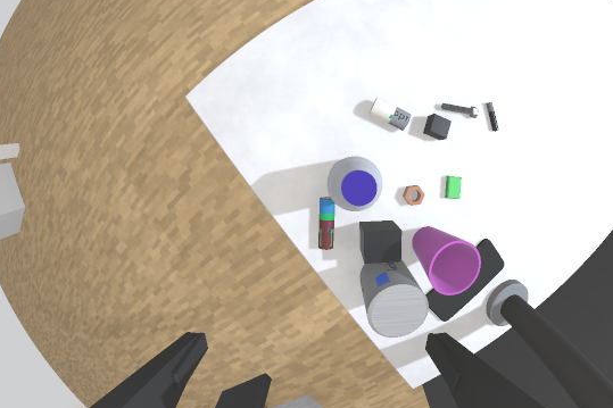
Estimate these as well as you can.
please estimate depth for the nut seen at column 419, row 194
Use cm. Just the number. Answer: 34.7
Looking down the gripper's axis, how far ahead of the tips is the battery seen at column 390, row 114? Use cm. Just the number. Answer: 24.3
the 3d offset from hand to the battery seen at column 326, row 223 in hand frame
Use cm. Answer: 1.3 to the right, 0.8 up and 26.6 forward
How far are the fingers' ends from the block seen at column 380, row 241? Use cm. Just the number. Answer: 24.1
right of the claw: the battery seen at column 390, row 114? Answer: Yes.
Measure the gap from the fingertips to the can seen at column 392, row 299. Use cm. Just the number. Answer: 20.7
